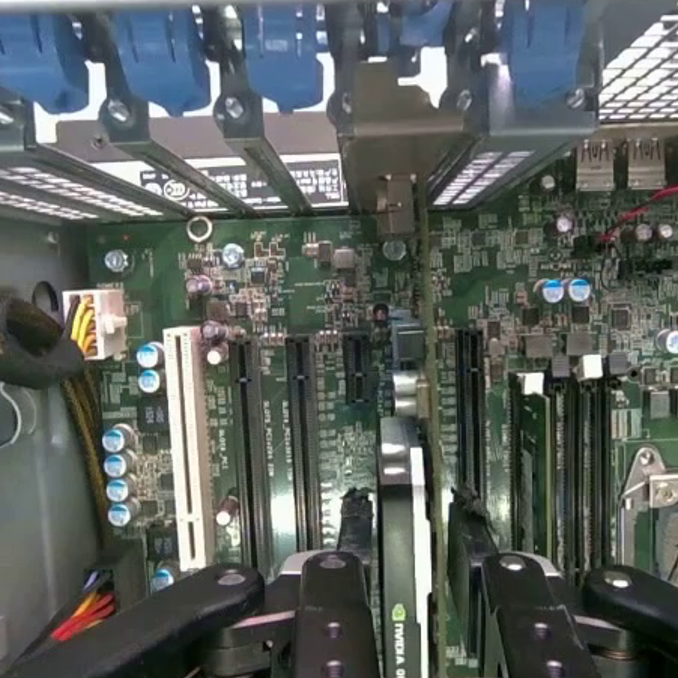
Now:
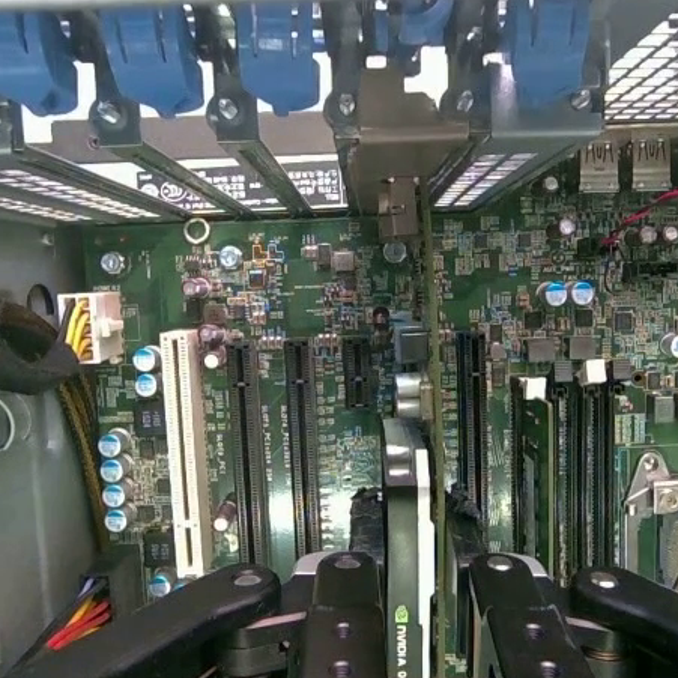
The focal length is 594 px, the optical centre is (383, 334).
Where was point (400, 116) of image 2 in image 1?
[399, 114]
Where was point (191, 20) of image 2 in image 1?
[199, 21]
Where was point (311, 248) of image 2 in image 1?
[312, 246]
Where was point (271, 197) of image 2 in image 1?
[272, 196]
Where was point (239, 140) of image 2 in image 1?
[245, 138]
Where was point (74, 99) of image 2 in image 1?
[85, 98]
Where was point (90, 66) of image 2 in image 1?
[101, 66]
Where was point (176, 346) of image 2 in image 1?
[179, 342]
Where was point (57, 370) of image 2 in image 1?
[63, 365]
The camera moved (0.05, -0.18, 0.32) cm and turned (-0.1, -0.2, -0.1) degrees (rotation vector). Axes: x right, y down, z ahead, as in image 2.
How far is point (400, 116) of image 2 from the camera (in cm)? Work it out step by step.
Match in image 1: (399, 114)
Lens distortion: small
Corrected for the turn = (399, 114) rotated by (0.1, 0.2, 0.1) degrees = (401, 113)
Disparity in y = 113 - 116 = -3 px, too small to triangulate
Depth by eye ~ 10.2 cm
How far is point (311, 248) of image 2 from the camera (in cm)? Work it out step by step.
Match in image 1: (312, 246)
Lens distortion: small
Corrected for the turn = (312, 246) rotated by (0.1, 0.2, 0.1) degrees = (314, 245)
Disparity in x = 314 - 311 = 3 px, too small to triangulate
Depth by eye ~ 21.1 cm
